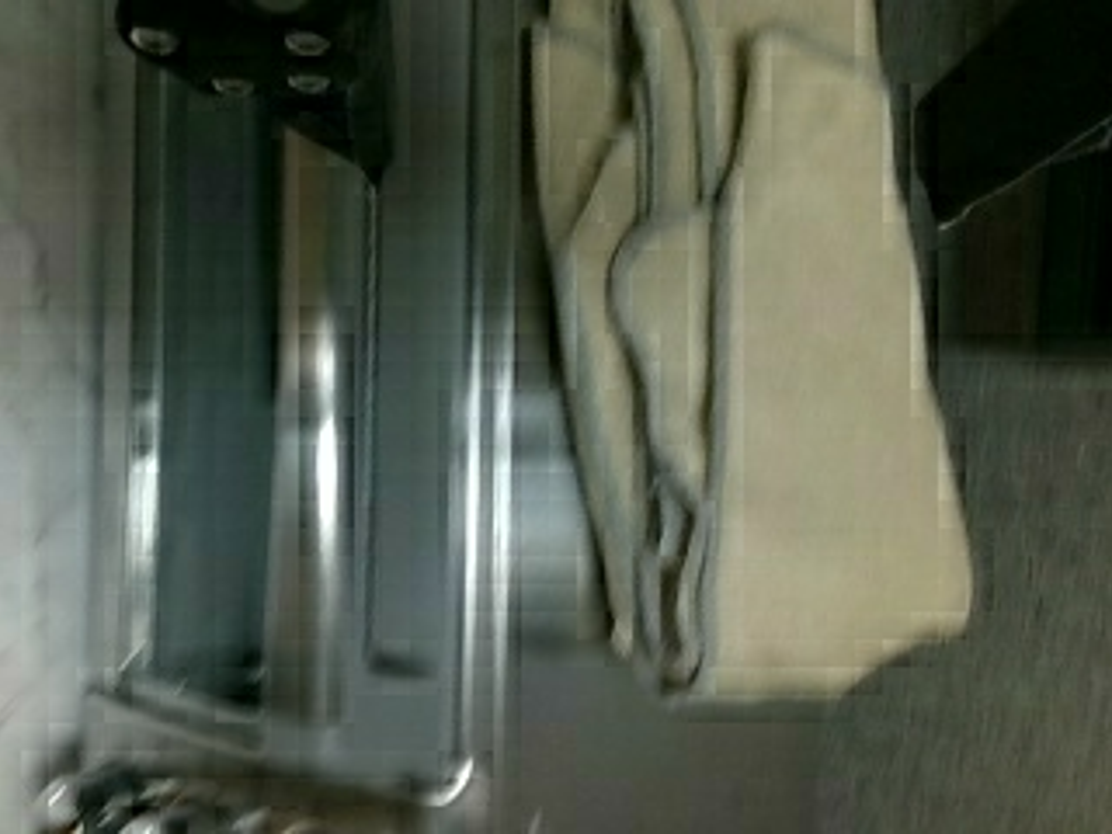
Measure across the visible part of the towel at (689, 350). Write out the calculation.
Actual size: about 10.5 cm
Opposite edges: (566, 373), (915, 309)
Apparent size = sqrt((915 - 566)^2 + (373 - 309)^2) = 355 px
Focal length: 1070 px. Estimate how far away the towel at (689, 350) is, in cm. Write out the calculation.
Depth = focal length * actual size / apparent size = 1070 * 10.5 / 355 = 31.6 cm
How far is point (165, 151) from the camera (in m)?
0.41
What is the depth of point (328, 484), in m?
0.25
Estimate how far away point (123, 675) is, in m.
0.40
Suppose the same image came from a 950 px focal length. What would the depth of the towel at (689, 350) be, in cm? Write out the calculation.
Depth = focal length * actual size / apparent size = 950 * 10.5 / 355 = 28.1 cm
